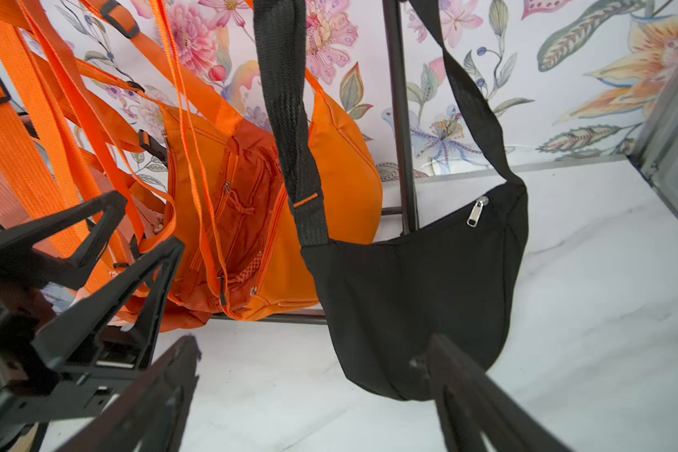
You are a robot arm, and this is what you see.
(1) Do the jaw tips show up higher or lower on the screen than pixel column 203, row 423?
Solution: higher
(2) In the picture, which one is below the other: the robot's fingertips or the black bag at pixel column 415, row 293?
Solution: the robot's fingertips
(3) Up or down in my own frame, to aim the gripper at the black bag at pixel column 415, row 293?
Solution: down
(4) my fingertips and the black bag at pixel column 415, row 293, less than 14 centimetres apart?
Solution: no
